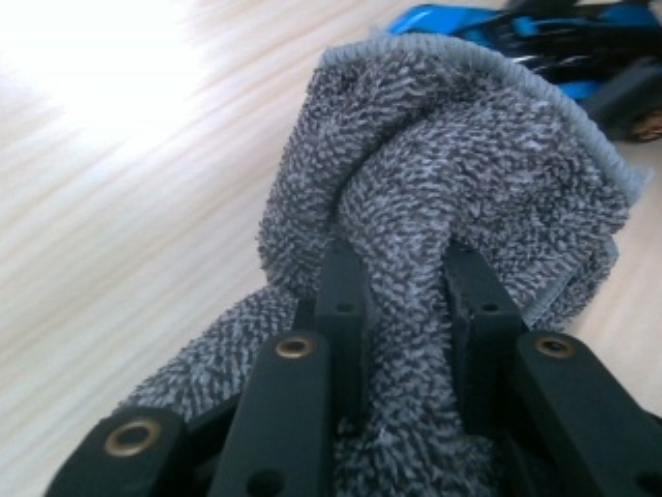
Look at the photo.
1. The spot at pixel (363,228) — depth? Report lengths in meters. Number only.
0.096
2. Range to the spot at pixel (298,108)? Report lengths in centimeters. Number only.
19.4
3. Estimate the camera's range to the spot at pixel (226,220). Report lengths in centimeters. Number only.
16.4
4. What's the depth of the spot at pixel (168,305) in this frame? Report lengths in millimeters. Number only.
147
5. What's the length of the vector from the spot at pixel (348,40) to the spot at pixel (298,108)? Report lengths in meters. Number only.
0.052
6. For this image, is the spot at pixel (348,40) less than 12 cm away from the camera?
No
